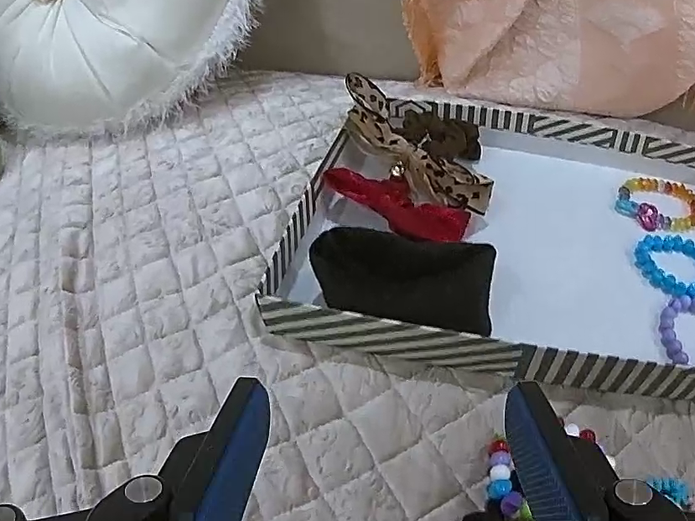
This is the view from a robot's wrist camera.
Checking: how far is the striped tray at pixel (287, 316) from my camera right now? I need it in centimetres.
Approximately 28.4 cm.
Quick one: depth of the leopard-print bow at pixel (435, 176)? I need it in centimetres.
Approximately 36.5 cm.
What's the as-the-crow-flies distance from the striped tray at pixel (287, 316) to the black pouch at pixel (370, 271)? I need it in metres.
Approximately 0.053 m.
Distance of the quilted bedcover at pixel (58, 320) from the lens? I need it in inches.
Approximately 12.1 in.
